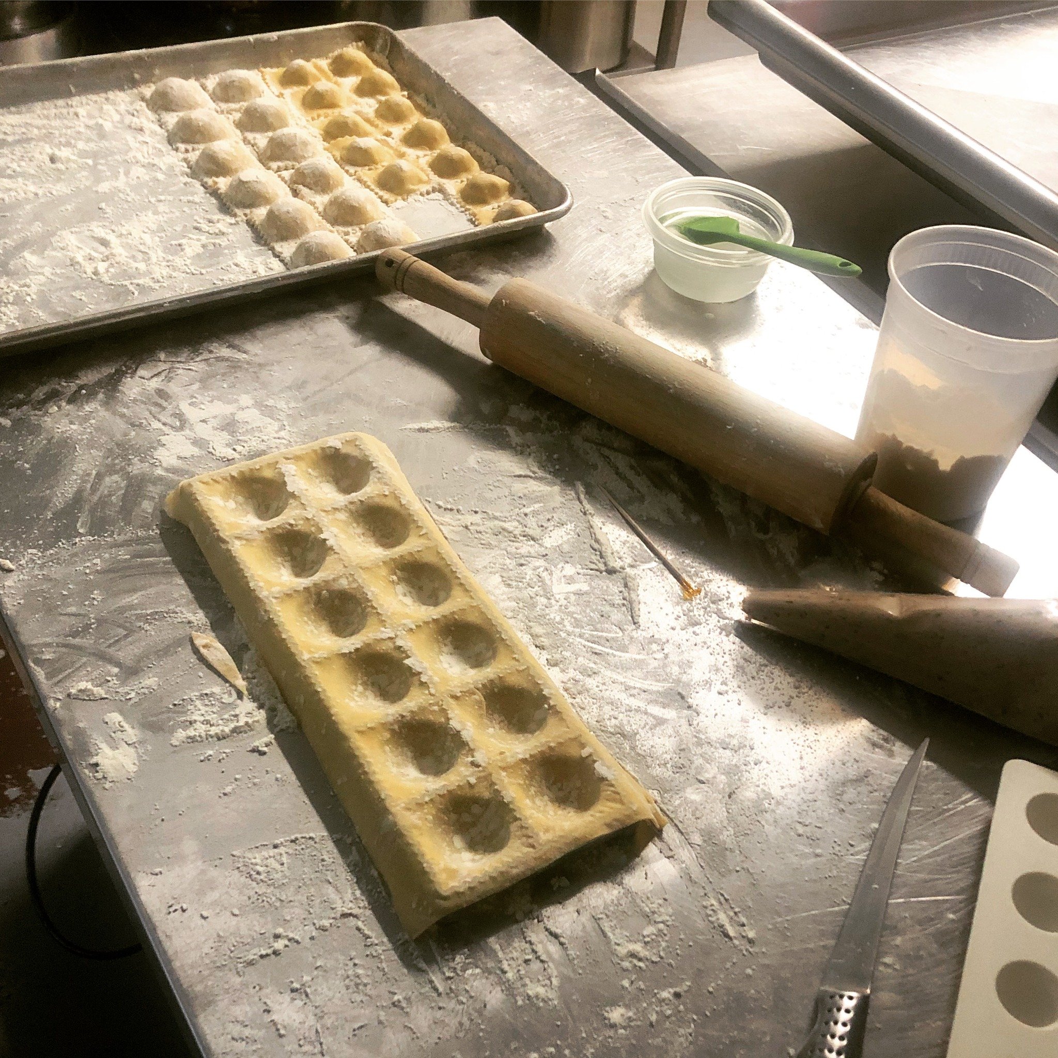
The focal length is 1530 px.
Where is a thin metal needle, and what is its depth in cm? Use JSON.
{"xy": [653, 548], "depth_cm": 100.6}
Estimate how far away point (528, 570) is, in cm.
98.6
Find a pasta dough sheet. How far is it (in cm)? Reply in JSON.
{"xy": [403, 675], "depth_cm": 90.2}
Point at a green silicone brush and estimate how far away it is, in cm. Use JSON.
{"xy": [764, 247], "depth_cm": 113.7}
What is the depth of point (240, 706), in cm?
89.9
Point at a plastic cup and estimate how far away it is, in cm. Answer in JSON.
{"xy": [719, 257], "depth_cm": 116.6}
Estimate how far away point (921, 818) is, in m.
0.888
